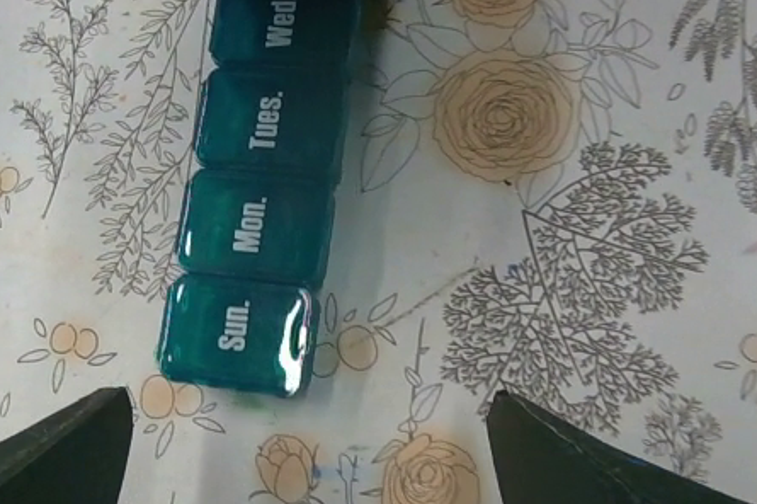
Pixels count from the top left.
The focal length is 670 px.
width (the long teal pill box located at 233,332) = 2.7 centimetres
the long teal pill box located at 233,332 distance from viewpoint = 17.0 centimetres
